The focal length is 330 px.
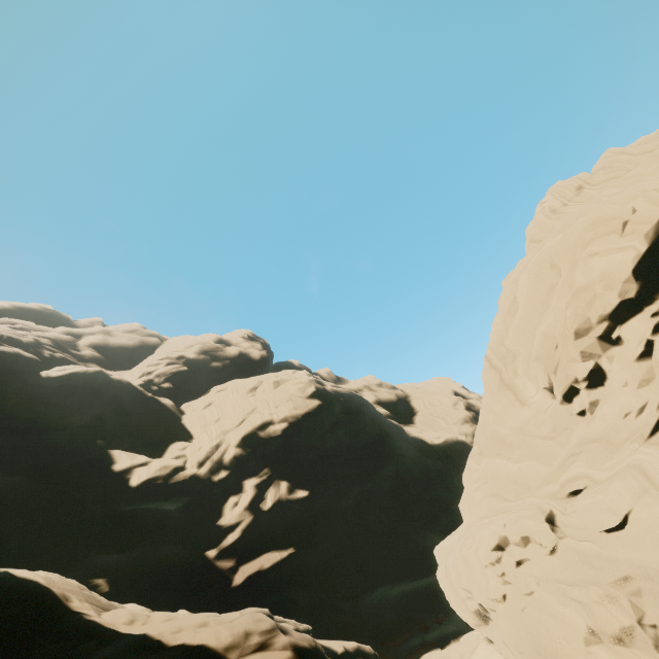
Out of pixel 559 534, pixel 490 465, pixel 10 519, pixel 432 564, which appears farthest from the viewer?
pixel 432 564

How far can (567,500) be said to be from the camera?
17.6m

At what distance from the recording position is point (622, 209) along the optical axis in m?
19.1

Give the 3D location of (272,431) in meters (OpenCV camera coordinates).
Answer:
(-7.85, 14.07, 45.25)

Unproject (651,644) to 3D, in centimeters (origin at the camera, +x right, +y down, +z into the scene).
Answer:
(1208, 1181, 1238)

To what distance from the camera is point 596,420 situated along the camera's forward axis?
18047 mm

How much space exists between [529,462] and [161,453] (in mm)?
44299

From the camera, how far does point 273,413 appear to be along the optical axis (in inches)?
1886

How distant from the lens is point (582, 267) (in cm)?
1928

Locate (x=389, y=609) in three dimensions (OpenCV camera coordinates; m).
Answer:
(7.28, 33.80, 39.84)

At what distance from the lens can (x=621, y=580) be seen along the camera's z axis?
1341 cm

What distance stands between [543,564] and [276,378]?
45.2m

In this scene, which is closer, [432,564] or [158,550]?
[158,550]

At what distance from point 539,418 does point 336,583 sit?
103 ft

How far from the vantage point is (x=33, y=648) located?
7.28m

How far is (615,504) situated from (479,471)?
8.94 metres

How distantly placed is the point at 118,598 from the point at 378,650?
2694cm

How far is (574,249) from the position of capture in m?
20.3

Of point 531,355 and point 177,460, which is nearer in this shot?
point 531,355

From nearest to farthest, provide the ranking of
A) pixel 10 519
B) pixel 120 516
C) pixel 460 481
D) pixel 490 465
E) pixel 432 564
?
1. pixel 490 465
2. pixel 10 519
3. pixel 120 516
4. pixel 432 564
5. pixel 460 481

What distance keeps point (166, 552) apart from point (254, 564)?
900 centimetres

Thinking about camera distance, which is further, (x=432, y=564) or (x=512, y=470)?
(x=432, y=564)

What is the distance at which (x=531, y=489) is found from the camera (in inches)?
777
